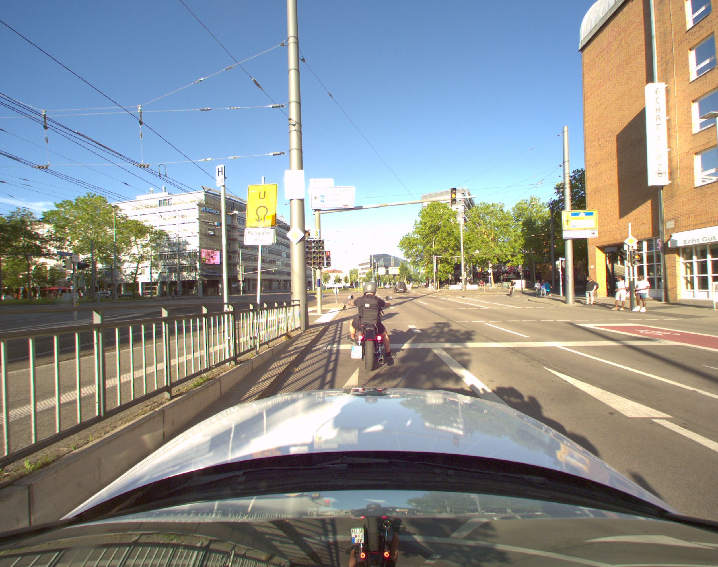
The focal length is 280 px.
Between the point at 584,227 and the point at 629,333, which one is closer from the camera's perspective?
the point at 629,333

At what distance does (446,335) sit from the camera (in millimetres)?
8050

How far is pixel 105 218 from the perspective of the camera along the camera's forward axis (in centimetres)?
5084

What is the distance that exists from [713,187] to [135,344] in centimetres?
2310

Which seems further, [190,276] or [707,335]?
[190,276]

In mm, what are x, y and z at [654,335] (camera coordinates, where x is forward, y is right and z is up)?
(7593, 8228, -1433)

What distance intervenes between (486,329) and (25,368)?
34.3 feet

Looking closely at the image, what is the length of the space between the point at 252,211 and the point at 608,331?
10581 mm

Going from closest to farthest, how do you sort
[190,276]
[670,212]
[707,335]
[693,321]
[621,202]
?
[707,335], [693,321], [670,212], [621,202], [190,276]

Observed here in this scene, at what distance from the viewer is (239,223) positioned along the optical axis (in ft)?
17.5

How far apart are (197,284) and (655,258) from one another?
7399 cm

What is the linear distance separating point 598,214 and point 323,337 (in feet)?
65.6

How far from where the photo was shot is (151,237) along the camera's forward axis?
178ft

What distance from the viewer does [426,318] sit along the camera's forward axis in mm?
12094

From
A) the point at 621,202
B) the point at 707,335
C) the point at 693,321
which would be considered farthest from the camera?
the point at 621,202

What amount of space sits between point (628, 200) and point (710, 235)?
5629 millimetres

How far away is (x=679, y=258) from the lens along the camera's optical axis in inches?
600

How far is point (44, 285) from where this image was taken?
78.9 m

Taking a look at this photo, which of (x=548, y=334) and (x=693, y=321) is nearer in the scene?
(x=548, y=334)

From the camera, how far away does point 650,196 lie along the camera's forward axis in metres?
16.7

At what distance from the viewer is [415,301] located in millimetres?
22621

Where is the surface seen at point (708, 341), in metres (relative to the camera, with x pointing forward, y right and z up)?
(6.79, 8.72, -1.42)

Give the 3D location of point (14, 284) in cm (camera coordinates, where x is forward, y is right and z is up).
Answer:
(6622, -8137, -31)
